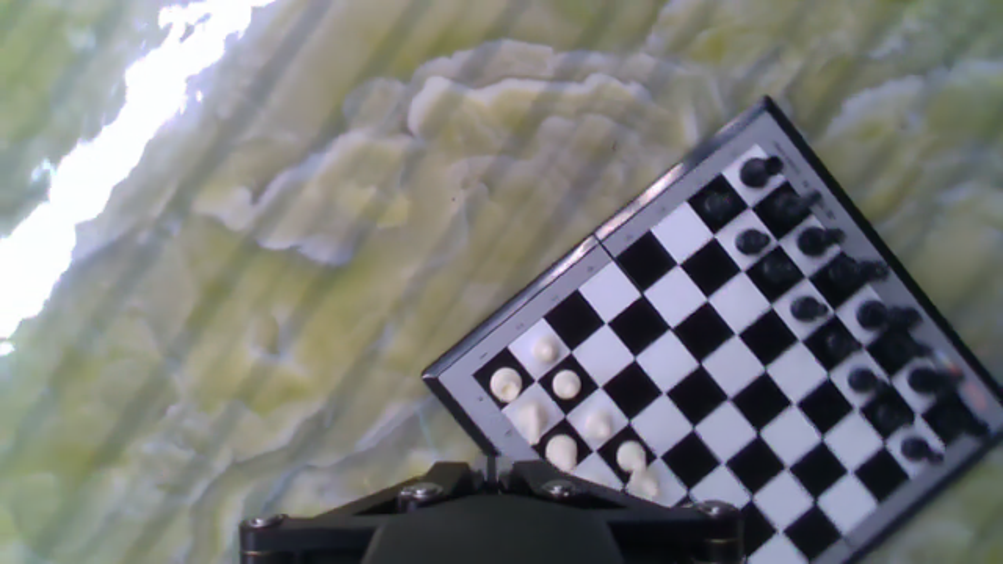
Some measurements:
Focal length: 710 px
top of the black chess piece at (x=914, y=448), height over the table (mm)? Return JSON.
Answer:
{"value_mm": 18}
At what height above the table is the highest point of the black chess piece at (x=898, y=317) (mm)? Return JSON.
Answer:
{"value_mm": 17}
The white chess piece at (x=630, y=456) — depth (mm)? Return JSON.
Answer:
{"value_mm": 345}
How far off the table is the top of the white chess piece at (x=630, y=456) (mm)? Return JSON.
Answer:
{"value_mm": 19}
